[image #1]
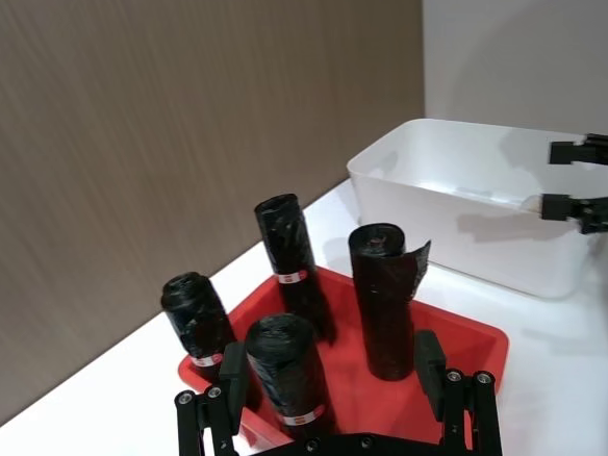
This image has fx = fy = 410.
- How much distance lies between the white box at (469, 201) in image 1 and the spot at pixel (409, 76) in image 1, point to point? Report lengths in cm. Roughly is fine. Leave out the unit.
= 48
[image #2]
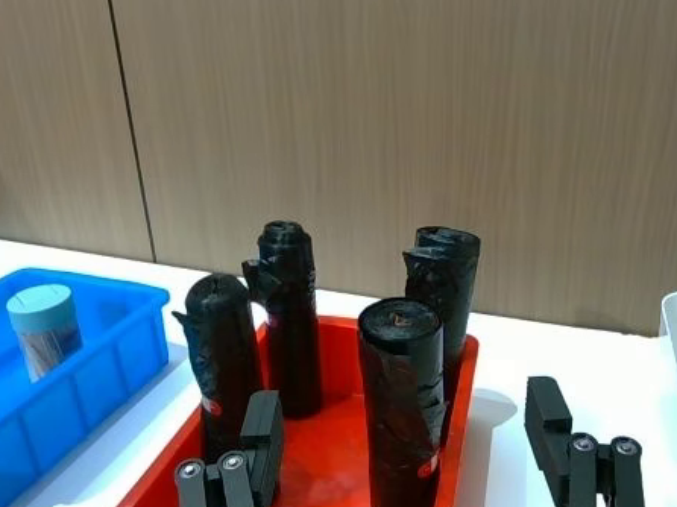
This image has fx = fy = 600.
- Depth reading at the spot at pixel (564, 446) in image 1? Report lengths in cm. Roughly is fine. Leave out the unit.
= 32
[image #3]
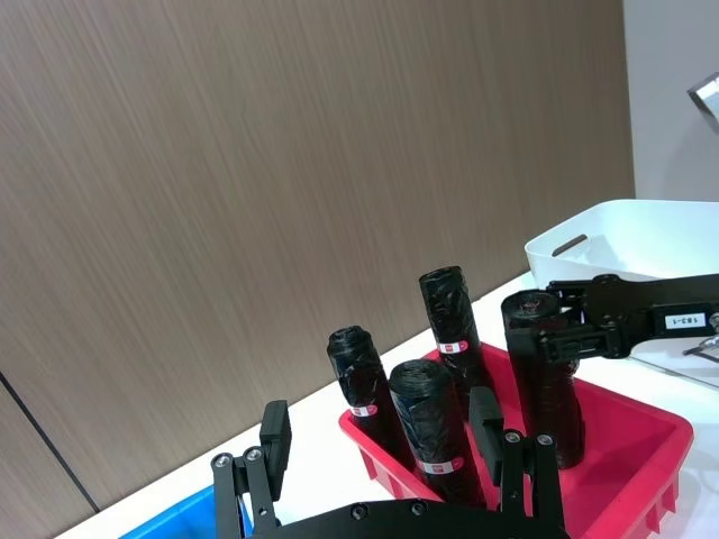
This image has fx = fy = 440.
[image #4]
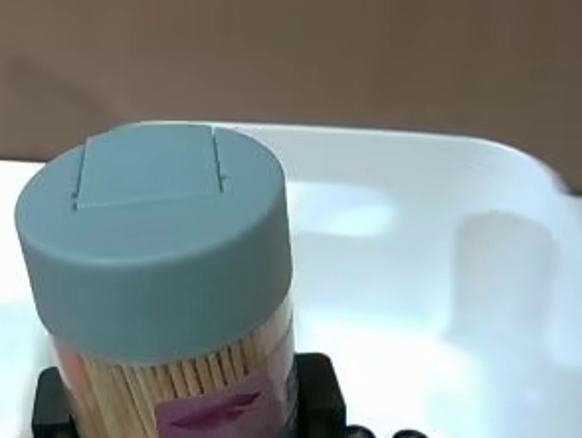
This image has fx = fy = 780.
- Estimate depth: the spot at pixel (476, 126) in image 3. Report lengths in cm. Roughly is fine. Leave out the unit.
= 66
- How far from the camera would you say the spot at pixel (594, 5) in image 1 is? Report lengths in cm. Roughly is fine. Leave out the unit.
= 60
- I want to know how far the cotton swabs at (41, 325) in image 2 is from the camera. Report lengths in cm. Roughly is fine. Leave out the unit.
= 52
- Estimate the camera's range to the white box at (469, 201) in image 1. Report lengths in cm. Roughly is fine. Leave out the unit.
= 43
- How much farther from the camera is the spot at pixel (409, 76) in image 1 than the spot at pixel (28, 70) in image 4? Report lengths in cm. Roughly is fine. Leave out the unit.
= 35
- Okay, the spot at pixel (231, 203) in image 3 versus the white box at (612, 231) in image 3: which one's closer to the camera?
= spot at pixel (231, 203) in image 3
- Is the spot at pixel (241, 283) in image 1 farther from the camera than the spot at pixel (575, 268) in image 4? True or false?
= true
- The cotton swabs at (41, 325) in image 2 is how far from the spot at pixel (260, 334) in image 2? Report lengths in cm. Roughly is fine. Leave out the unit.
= 19
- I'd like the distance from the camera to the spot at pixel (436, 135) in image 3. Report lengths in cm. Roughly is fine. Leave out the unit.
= 63
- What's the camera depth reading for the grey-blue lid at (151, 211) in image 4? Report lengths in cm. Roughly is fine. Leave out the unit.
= 12
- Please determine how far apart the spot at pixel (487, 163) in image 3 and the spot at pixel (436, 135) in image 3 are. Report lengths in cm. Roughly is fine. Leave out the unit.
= 10
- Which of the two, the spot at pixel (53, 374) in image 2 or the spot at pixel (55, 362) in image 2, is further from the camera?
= spot at pixel (55, 362) in image 2
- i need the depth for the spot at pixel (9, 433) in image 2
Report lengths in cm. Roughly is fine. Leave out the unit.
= 43
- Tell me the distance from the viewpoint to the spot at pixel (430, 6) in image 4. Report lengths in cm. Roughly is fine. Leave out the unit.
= 45
